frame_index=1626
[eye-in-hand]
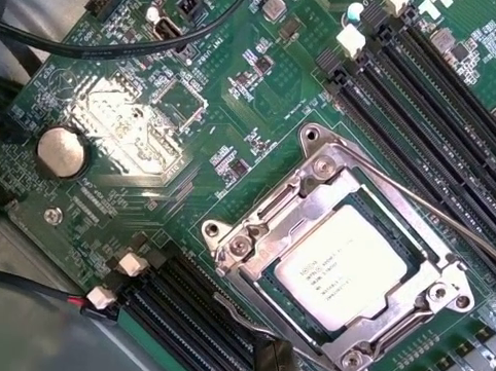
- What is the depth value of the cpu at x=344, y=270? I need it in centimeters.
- about 16.3 centimetres
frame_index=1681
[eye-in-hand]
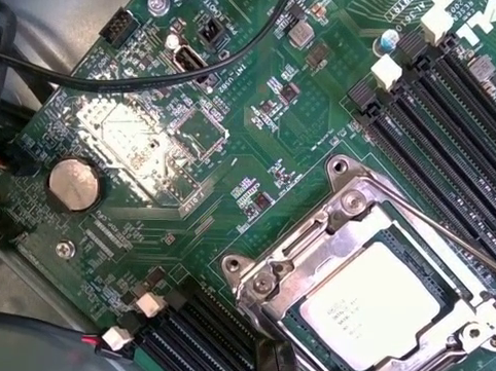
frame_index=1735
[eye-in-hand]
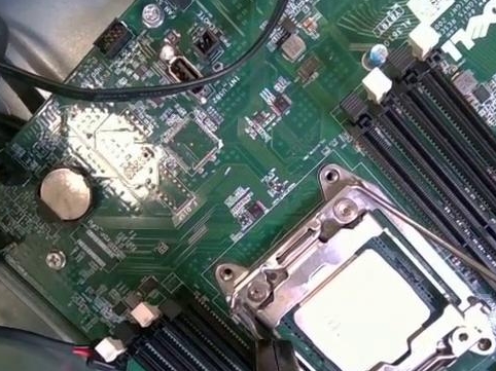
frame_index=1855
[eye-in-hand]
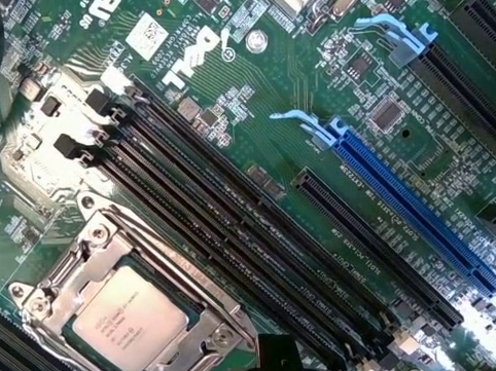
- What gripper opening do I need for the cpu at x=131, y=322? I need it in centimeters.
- about 3.7 centimetres
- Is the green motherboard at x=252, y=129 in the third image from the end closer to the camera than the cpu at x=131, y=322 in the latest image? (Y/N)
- Y
